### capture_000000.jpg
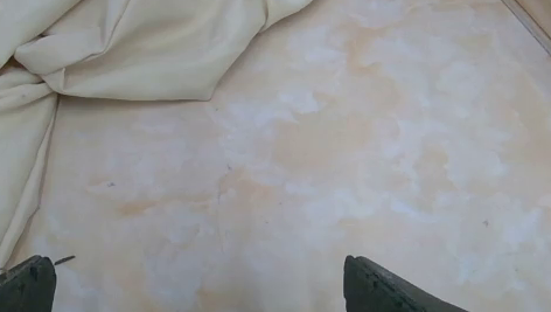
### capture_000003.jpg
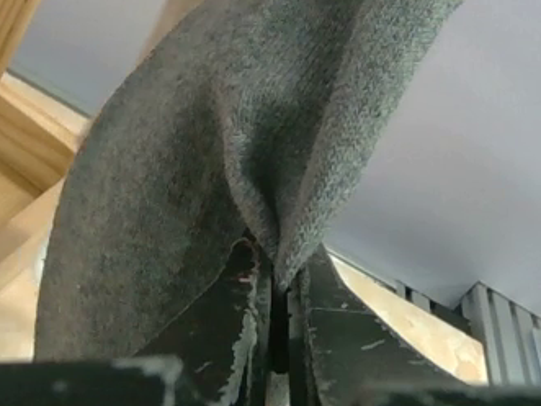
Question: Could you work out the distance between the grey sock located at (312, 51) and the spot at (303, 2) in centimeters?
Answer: About 0.9 cm.

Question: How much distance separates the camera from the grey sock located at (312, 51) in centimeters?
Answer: About 12.1 cm.

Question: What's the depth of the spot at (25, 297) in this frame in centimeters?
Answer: About 44.6 cm.

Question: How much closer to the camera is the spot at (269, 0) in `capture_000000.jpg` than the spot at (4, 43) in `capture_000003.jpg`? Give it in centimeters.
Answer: 15.3 cm.

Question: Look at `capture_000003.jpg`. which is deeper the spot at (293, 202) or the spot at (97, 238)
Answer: The spot at (97, 238).

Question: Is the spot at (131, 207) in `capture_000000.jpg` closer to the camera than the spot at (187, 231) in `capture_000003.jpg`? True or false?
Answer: False.

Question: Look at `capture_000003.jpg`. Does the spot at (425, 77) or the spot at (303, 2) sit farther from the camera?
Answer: The spot at (425, 77).

